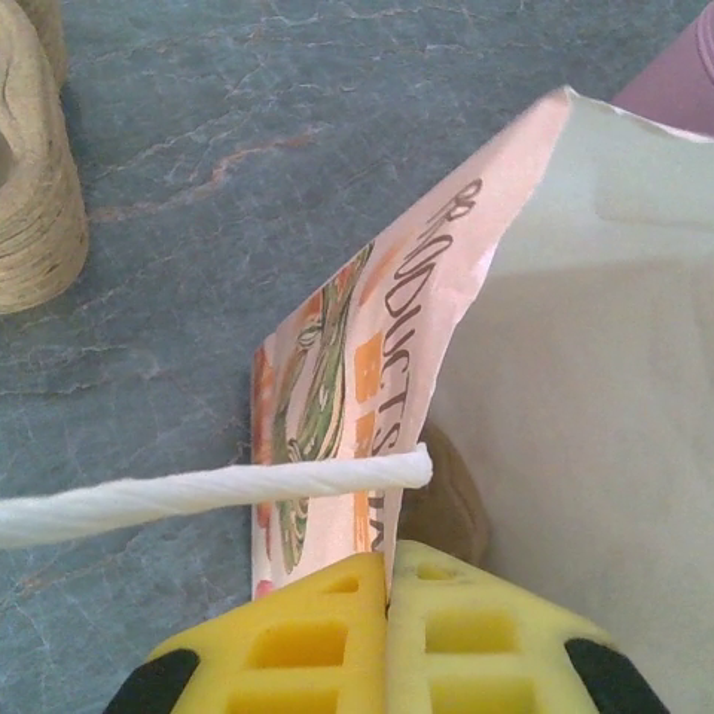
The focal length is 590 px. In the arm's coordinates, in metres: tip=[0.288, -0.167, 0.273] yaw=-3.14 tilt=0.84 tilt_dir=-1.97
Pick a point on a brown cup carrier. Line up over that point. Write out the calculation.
Brown cup carrier: pixel (5, 241)
Spot straight below the gripper: (216, 552)
Error right in the picture ≈ -0.098 m
Error up in the picture ≈ 0.112 m
Picture right, in the arm's axes = (cos(yaw), sin(yaw)) = (cos(-3.14), sin(-3.14)) = (-1.000, -0.002)
Picture up, in the arm's axes = (-sin(yaw), cos(yaw)) = (0.002, -1.000)
Move = error right × picture right + error up × picture up = -0.098 × (-1.000, -0.002) + 0.112 × (0.002, -1.000) = (0.098, -0.112) m
New position = tip + move = (0.288, -0.167) + (0.098, -0.112) = (0.386, -0.279) m
Distance to move = √(0.098² + (-0.112)²) = 0.149 m
Lined up before moving (within 0.02 m)? 0.149 ≥ 0.02, so no
